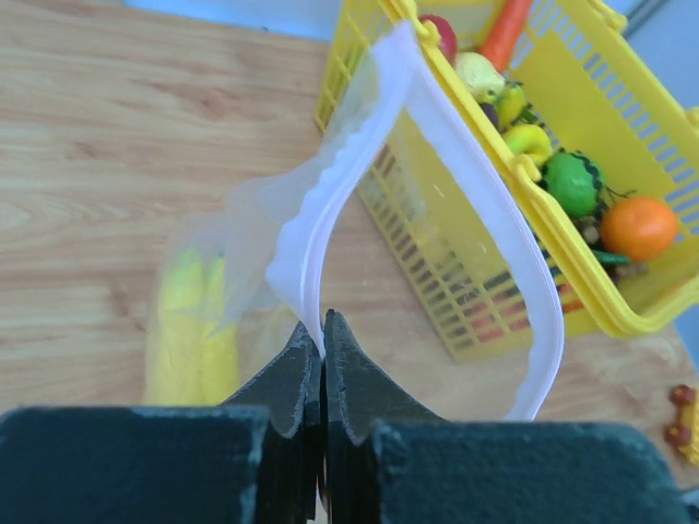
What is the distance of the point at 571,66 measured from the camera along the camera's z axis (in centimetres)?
61.0

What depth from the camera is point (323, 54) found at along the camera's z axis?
2.345ft

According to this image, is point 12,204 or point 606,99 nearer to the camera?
point 12,204

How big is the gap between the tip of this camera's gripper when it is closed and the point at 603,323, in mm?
280

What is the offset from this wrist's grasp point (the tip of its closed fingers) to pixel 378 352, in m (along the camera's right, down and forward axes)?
(0.039, 0.081, 0.375)

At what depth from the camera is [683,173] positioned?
21.41 inches

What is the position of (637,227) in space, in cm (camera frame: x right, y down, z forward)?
(31.8, -3.8, 53.4)

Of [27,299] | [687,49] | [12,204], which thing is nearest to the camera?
[27,299]

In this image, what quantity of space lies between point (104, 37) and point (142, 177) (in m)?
0.214

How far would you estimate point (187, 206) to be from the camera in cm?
51.2

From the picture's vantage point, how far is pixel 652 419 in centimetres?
63.3

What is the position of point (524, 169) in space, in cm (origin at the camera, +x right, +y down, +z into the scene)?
(13.1, -6.9, 36.1)

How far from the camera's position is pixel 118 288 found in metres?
0.445

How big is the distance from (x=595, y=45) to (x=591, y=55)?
11mm

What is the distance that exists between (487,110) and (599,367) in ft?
1.211

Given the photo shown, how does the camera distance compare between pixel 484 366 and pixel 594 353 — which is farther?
pixel 594 353

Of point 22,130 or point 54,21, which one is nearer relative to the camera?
point 22,130

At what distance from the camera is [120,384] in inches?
16.10

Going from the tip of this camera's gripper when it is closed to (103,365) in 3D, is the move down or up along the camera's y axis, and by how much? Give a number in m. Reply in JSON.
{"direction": "down", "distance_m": 0.074}

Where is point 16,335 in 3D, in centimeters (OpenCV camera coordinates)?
(-29.0, 6.4, 39.4)

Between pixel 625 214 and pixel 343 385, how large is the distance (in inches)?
21.79

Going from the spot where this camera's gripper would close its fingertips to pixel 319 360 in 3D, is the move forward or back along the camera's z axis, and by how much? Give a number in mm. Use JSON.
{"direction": "back", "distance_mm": 44}

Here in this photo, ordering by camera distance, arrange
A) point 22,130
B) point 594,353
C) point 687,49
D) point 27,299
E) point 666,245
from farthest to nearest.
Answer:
point 687,49, point 594,353, point 666,245, point 22,130, point 27,299

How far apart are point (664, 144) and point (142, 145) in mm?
596

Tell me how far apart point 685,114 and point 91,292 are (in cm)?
65.1

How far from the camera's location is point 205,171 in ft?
1.778

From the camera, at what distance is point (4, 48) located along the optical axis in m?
0.514
